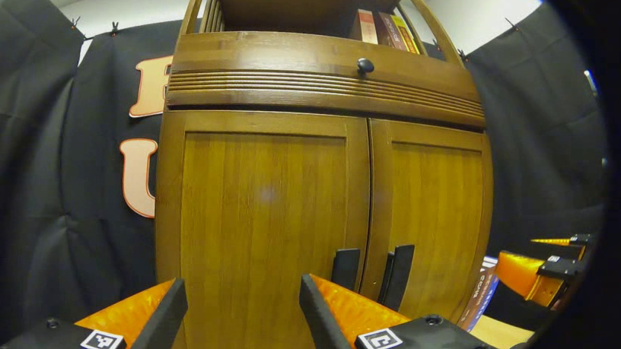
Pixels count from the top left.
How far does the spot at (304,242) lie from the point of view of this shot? approximately 312 mm
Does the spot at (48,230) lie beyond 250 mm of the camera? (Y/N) Y
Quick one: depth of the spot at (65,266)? approximately 475 mm
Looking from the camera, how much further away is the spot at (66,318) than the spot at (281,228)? approximately 82 mm
